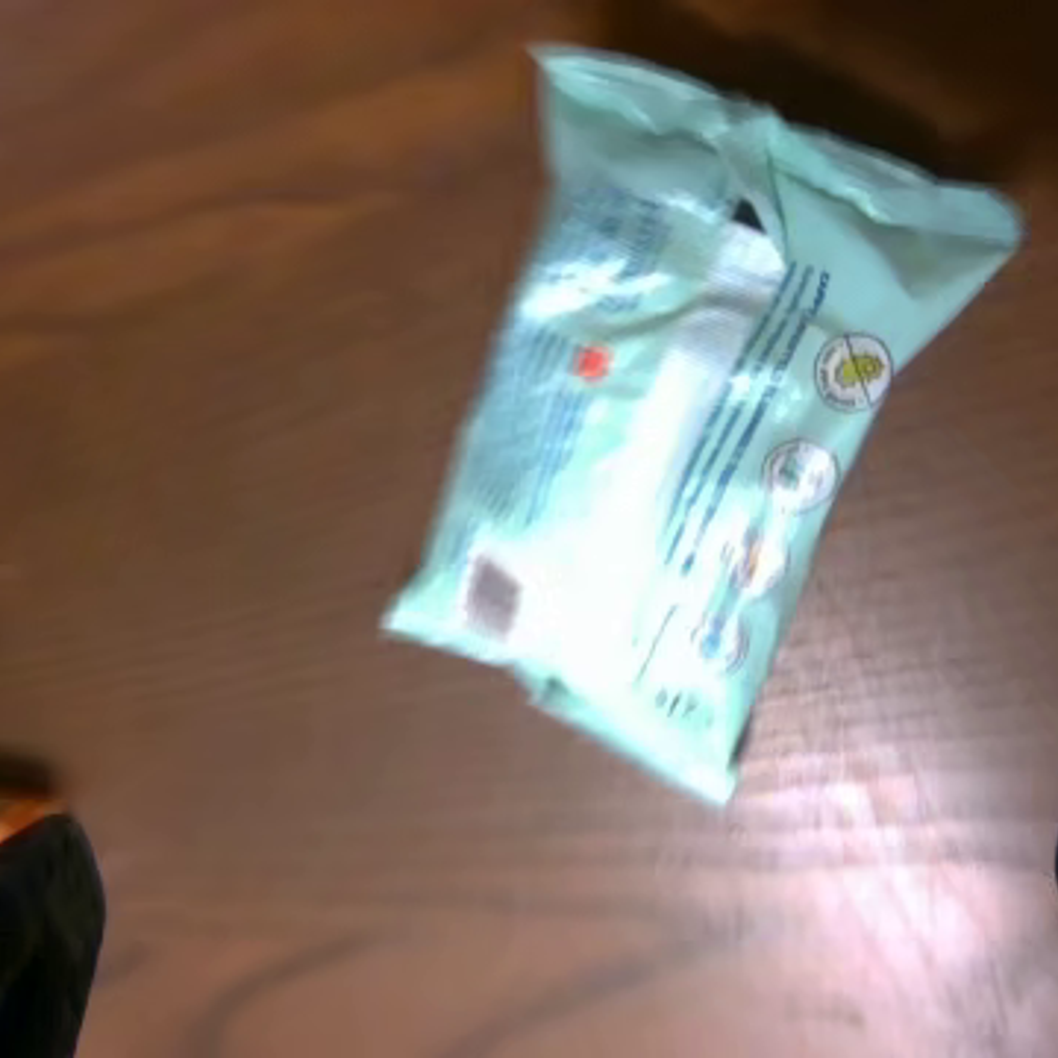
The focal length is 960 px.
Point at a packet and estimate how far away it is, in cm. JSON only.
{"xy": [753, 263], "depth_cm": 15.8}
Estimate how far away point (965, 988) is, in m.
0.206
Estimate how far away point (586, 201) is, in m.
0.165
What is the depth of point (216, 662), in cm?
25.7
